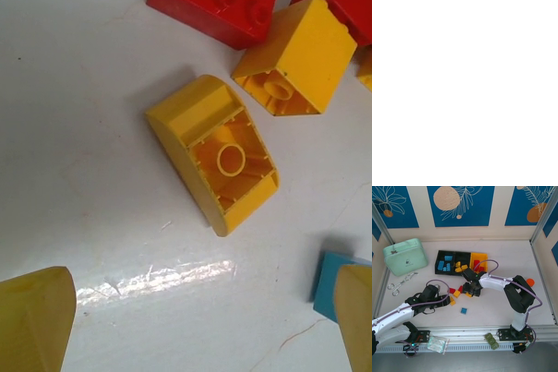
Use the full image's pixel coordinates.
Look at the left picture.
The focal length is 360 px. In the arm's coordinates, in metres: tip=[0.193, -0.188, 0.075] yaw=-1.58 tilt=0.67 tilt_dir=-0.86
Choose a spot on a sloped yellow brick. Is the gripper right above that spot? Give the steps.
Sloped yellow brick: pixel (216, 155)
Where the gripper would land: (126, 234)
Gap right in the image ~ 0.029 m
Gap up in the image ~ 0.031 m
Image right, in the arm's axes = (cos(yaw), sin(yaw)) = (cos(-1.58), sin(-1.58)) = (-0.009, -1.000)
Image up, in the arm's axes = (-sin(yaw), cos(yaw)) = (1.000, -0.009)
Move = gap right * image right + gap up * image up = 0.029 * (-0.009, -1.000) + 0.031 * (1.000, -0.009) = (0.031, -0.029) m
Target = tip + move = (0.193, -0.188) + (0.031, -0.029) = (0.224, -0.217) m
Length of the move = sqrt(0.031**2 + (-0.029)**2) = 0.042 m
Lined up (within 0.02 m)? 0.042 >= 0.02, so no
